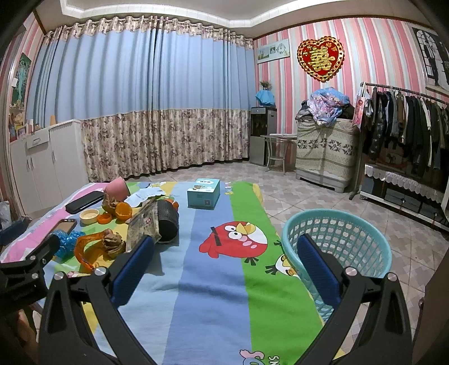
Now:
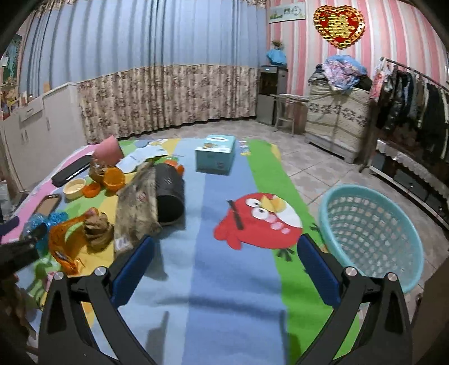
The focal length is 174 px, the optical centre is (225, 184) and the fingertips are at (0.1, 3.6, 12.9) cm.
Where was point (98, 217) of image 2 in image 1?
[114, 235]
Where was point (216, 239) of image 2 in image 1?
[200, 252]
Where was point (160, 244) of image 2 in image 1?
[160, 255]
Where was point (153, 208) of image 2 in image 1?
[156, 226]
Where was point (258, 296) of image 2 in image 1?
[228, 286]
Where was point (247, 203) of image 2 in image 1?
[225, 229]
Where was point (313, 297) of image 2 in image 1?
[271, 289]
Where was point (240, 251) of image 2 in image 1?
[217, 259]
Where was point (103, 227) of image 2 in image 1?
[118, 241]
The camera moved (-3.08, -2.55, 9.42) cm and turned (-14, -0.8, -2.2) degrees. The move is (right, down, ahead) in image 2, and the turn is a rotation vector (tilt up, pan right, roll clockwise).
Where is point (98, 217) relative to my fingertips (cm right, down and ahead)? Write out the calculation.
Match in image 1: (114, 235)
Lens distortion: too large to triangulate
Depth ≈ 18.6 cm
Right of the camera ≈ -17.3 cm
Down from the camera ≈ 4.6 cm
Offset = (right, down, depth) - fingertips = (-17.3, 4.6, 18.6) - (0.1, 3.6, 12.9) = (-17.4, 1.0, 5.7) cm
Would the fingertips close on that exact spot? no
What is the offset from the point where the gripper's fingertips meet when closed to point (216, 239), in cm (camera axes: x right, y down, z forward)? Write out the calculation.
Match in image 1: (200, 252)
Lens distortion: too large to triangulate
Depth ≈ 21.2 cm
Right of the camera ≈ -1.2 cm
Down from the camera ≈ 7.1 cm
Offset = (right, down, depth) - fingertips = (-1.2, 7.1, 21.2) - (0.1, 3.6, 12.9) = (-1.3, 3.5, 8.3) cm
Would the fingertips close on that exact spot? no
